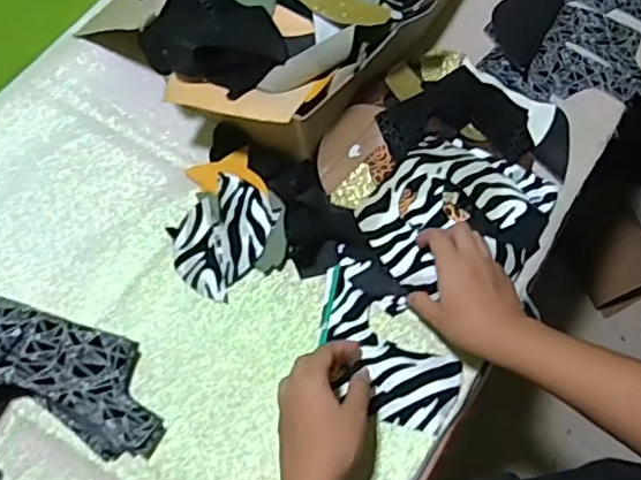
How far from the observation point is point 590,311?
1.330m

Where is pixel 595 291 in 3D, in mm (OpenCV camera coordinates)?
(595, 112, 1336)

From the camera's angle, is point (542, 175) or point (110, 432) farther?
point (542, 175)

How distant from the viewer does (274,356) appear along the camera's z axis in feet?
2.006

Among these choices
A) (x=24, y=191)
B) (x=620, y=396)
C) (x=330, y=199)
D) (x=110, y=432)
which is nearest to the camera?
(x=620, y=396)

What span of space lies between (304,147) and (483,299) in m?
0.230

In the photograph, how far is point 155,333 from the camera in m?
0.629

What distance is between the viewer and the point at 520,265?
59.8 cm

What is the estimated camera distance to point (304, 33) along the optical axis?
0.610 metres

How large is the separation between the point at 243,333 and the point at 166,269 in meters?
0.100

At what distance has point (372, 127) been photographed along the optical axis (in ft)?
2.114

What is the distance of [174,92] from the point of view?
593mm

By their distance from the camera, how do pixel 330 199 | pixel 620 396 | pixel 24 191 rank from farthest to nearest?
pixel 24 191 > pixel 330 199 > pixel 620 396

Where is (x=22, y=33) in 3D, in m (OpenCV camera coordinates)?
(-0.328, -0.233, 0.748)

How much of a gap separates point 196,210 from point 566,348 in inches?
15.02

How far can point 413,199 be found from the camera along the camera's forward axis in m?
0.620

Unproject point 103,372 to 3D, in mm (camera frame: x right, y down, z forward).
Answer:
(-180, 110, 589)

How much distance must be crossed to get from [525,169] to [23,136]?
53.8 centimetres

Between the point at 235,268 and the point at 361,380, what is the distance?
6.89 inches

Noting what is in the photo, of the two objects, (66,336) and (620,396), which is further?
(66,336)

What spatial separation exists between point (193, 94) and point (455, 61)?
0.284 m

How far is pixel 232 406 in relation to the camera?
59.7cm

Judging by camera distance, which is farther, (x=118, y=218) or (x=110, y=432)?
(x=118, y=218)
